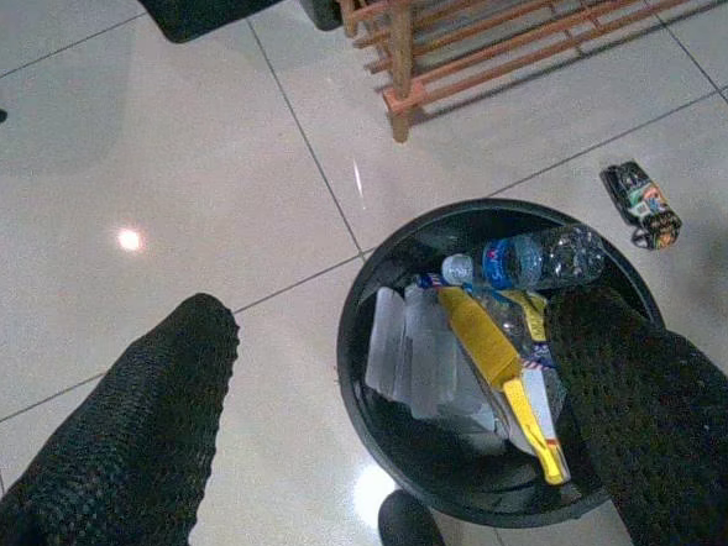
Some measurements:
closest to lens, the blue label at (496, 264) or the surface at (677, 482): the surface at (677, 482)
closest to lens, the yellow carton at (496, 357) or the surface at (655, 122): the yellow carton at (496, 357)
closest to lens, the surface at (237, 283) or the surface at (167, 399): the surface at (167, 399)
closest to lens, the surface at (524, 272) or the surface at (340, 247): the surface at (524, 272)
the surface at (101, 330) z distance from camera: 69.1 cm
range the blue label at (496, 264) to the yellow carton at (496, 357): 8.2 cm
